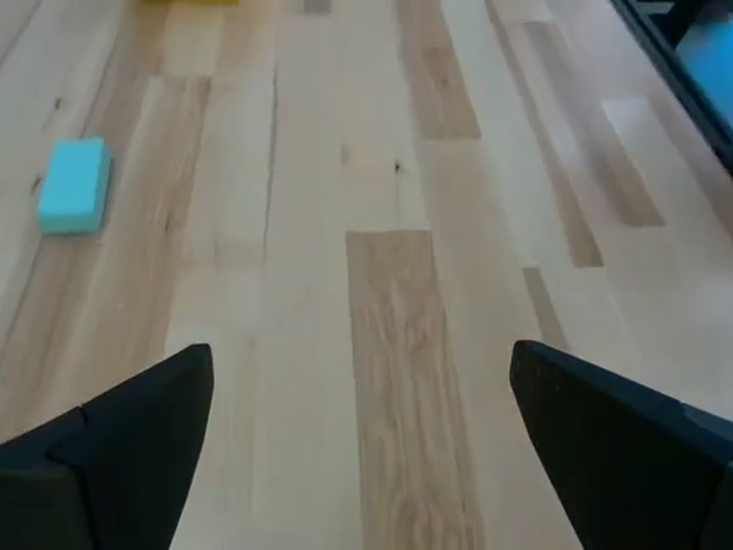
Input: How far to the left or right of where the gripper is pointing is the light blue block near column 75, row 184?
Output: 14.2 cm left
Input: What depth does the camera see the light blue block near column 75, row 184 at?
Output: 26.9 cm
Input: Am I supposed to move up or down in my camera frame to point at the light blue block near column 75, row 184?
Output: up
